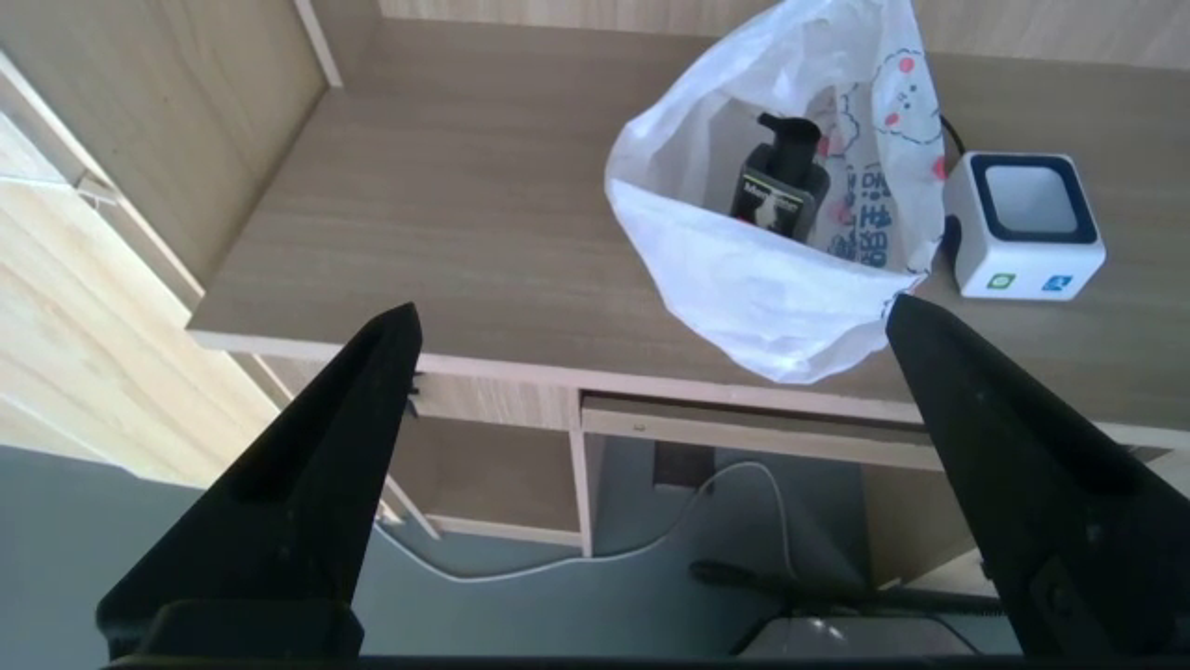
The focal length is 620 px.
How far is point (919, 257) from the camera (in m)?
0.424
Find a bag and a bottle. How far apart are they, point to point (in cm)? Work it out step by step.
Bag: at (787, 300), depth ≈ 41.3 cm
Bottle: at (783, 187), depth ≈ 44.2 cm
Gap across the image ≈ 8.4 cm
Depth gap = 44.2 − 41.3 = 2.9 cm
Straight-line distance = √(gap across the image² + depth gap²) = √(8.4² + 2.9²) = 8.9 cm
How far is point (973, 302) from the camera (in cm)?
50.6
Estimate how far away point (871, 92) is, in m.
0.531
